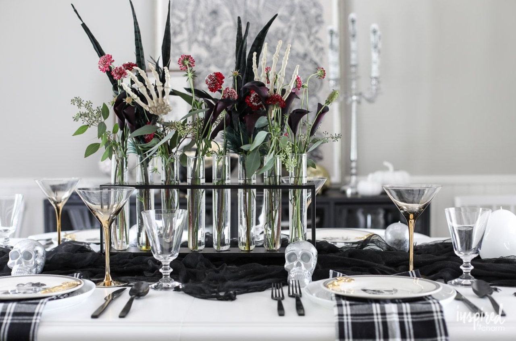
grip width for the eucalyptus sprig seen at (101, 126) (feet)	0.3
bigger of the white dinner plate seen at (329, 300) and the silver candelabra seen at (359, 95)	silver candelabra
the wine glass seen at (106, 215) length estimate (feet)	0.6
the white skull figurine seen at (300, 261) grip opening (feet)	0.2
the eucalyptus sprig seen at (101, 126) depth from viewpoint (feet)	5.4
